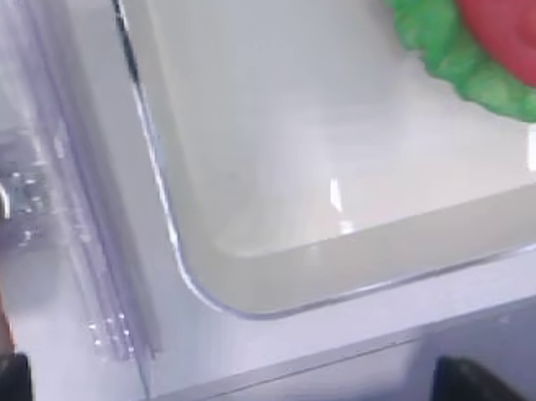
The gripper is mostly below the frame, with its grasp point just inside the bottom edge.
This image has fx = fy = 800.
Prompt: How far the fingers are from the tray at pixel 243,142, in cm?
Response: Around 14.0 centimetres to the tray at pixel 243,142.

